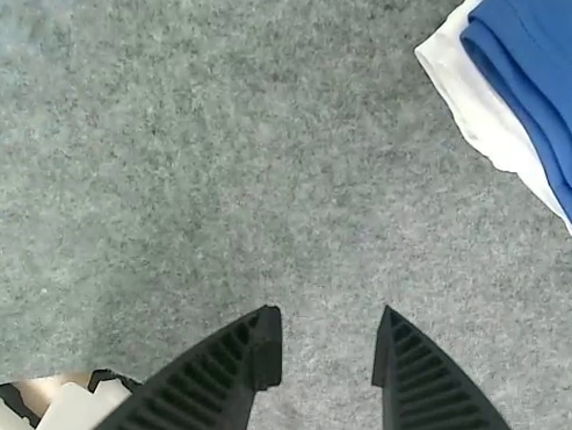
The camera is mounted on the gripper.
Input: What's the depth of point [35, 90] in this frame in meters?
Output: 0.223 m
Input: What's the depth of the white shirt located at [482, 102] in this frame in meters?
Output: 0.213 m
Input: What's the depth of point [460, 332] in this frame in meters?
Output: 0.264 m
Input: What's the depth of point [519, 382] in this frame in meters?
Output: 0.273 m
Input: What's the depth of point [135, 162] in this frame in meters?
Output: 0.232 m
Input: What's the depth of point [406, 72] in this frame in meters?
Output: 0.229 m
Input: Give the depth of point [172, 54] relative to the camera. Use meters.
Output: 0.222 m
